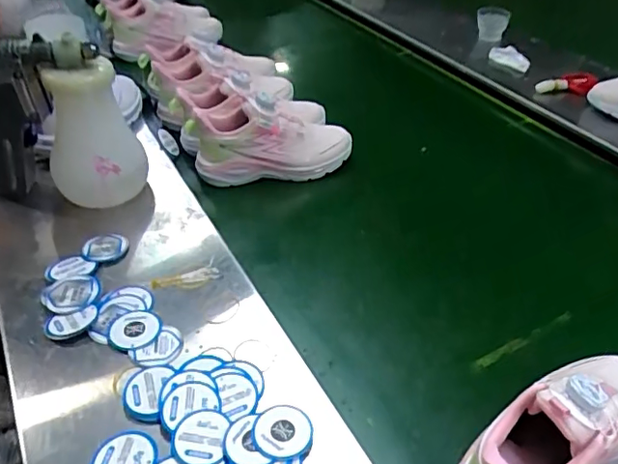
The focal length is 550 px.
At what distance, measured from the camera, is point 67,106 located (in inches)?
23.73

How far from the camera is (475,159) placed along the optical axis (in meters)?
0.80

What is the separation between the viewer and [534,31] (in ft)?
3.08

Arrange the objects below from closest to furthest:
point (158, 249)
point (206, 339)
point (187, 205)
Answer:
1. point (206, 339)
2. point (158, 249)
3. point (187, 205)

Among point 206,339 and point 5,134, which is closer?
point 206,339

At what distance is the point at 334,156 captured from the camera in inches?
29.70

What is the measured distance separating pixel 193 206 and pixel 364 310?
0.25 meters

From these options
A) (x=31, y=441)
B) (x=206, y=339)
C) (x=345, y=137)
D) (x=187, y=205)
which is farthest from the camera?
(x=345, y=137)

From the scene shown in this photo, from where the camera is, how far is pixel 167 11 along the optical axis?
97.7cm

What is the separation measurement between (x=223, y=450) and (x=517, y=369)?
287mm

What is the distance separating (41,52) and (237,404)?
41.8cm

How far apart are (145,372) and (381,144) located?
18.05 inches

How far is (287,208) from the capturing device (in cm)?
74.7

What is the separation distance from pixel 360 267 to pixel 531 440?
0.28 m

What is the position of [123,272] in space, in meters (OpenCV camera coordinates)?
(-0.198, 0.043, 0.590)

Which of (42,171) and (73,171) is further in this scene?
(42,171)

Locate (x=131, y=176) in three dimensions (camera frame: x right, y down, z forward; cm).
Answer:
(-21.1, -6.6, 65.9)

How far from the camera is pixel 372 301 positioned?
0.60 m

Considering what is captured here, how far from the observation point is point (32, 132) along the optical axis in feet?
2.15

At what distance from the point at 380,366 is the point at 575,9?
0.70 m

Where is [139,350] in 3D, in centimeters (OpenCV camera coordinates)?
(-15.6, 10.9, 51.1)

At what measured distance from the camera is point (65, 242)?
0.68 metres
